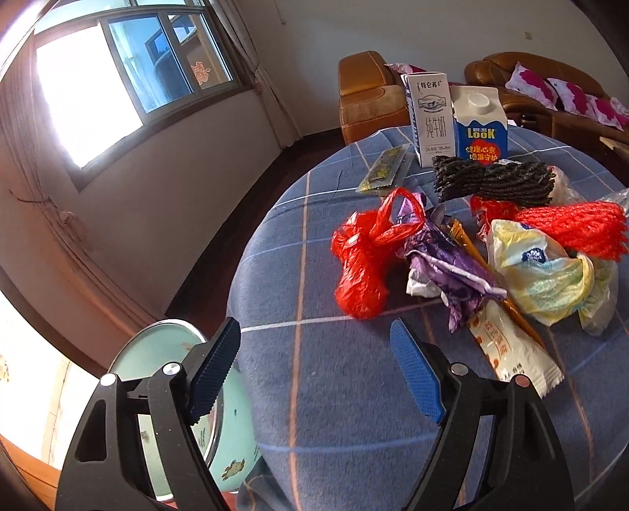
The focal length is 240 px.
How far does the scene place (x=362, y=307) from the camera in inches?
5.74

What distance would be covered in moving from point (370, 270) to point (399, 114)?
1.01 m

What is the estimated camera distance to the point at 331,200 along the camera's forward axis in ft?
0.94

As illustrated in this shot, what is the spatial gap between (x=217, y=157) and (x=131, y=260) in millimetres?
933

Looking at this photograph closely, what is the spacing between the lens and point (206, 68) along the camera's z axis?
4.595 ft

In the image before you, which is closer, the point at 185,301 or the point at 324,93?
the point at 185,301

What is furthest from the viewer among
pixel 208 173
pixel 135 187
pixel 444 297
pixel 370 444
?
pixel 208 173

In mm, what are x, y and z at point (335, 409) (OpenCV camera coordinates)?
(12, 87, 121)

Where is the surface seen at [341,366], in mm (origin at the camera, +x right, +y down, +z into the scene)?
(17, 67, 141)

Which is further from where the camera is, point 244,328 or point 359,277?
point 244,328

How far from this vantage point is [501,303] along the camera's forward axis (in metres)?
0.12

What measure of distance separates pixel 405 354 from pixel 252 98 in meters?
2.38

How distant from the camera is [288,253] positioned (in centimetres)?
23.7

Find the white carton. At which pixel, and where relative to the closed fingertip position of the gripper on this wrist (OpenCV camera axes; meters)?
(429, 118), offset (0.144, -0.210, 0.113)

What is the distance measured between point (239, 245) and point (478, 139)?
142.8cm

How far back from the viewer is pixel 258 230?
296 millimetres

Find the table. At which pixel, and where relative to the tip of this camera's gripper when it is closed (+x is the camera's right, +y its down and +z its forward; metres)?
(334, 393), offset (0.012, 0.045, -0.003)

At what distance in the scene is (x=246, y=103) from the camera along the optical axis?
175.6 cm

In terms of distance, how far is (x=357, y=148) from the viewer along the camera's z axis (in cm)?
37.6
